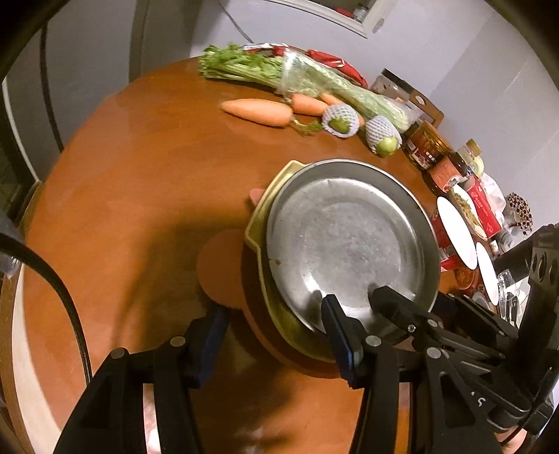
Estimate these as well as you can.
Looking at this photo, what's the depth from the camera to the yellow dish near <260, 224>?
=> Estimated at 5.1 inches.
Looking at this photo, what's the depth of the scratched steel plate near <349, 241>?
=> Estimated at 5.8 inches.
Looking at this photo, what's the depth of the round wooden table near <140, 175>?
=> Estimated at 6.0 inches.
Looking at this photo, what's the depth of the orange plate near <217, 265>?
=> Estimated at 4.8 inches.
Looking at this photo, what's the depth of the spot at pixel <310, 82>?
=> Estimated at 10.5 inches.
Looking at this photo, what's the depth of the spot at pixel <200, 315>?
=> Estimated at 4.9 inches.
